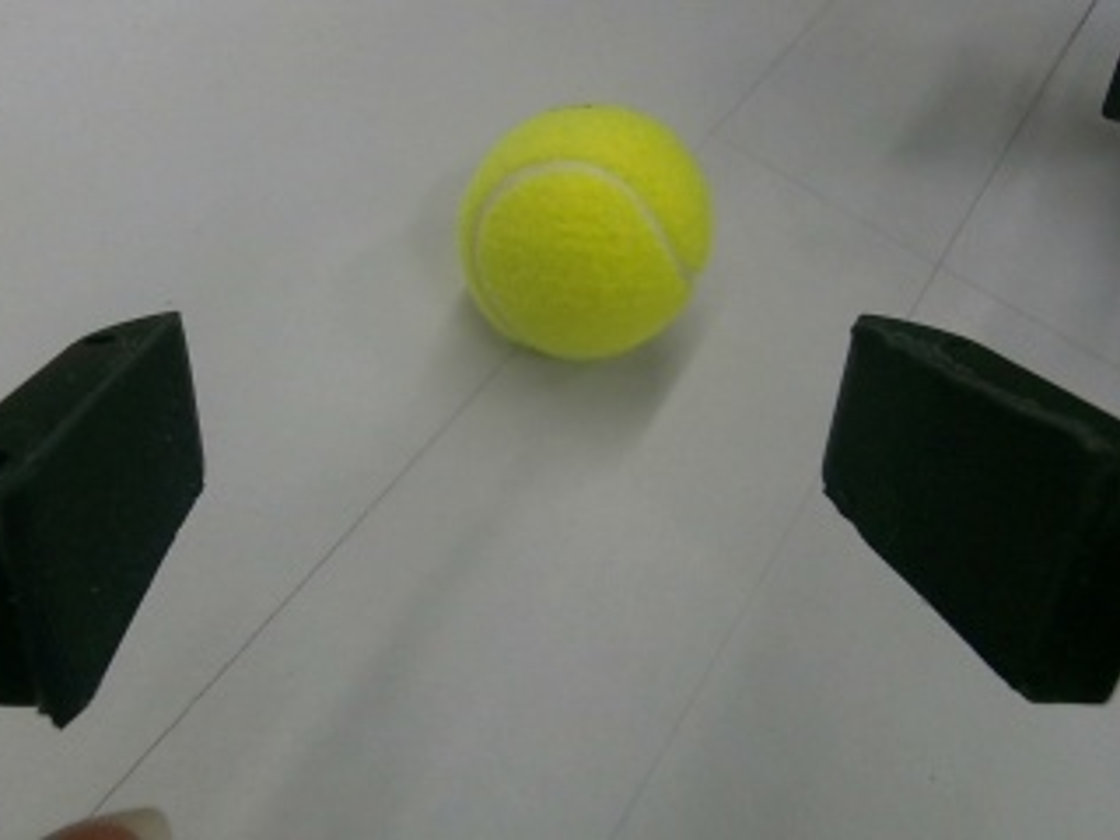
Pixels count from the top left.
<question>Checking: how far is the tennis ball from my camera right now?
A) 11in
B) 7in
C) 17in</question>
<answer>B)</answer>
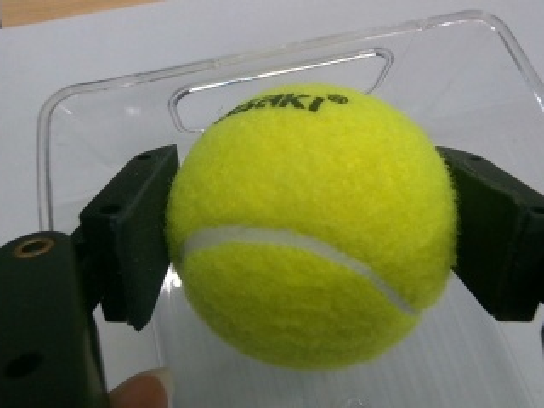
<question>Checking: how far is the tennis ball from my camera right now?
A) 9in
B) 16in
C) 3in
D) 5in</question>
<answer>C)</answer>
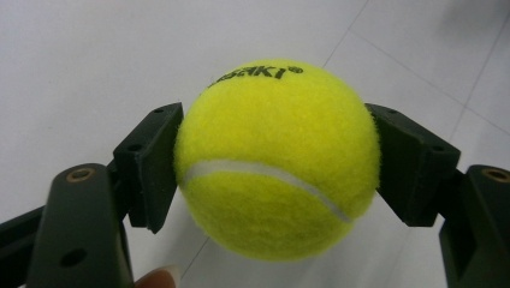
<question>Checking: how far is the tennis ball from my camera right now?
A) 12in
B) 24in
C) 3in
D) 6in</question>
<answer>C)</answer>
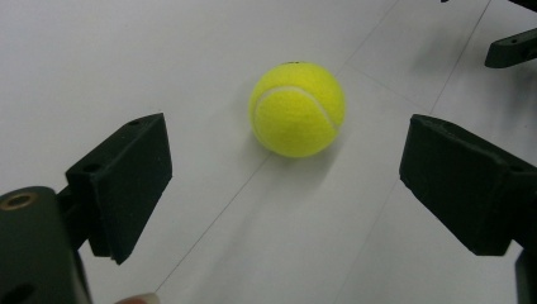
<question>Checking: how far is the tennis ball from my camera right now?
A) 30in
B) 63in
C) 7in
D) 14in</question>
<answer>C)</answer>
